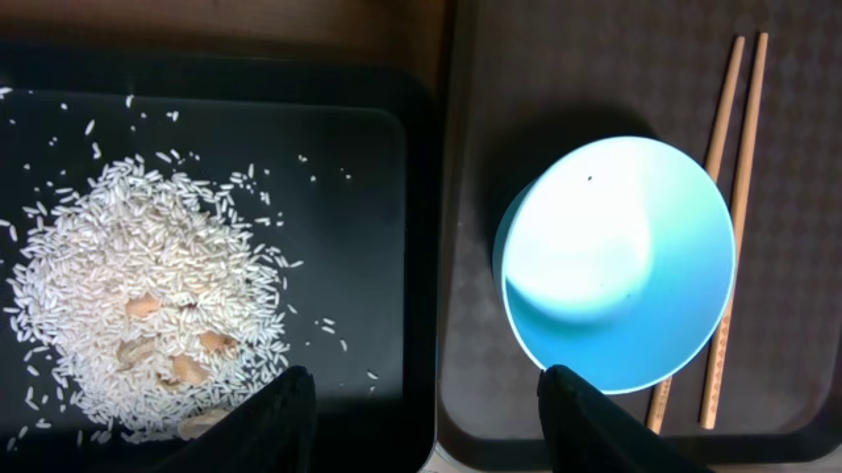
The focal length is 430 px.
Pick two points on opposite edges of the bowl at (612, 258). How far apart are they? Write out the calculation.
Real size ≈ 11.6 cm
Opposite edges: (509, 319), (728, 210)
Size in the image = √((728 - 509)² + (319 - 210)²) = 245 px
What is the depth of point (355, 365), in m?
0.223
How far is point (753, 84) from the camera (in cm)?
25.2
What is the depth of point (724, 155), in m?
0.253
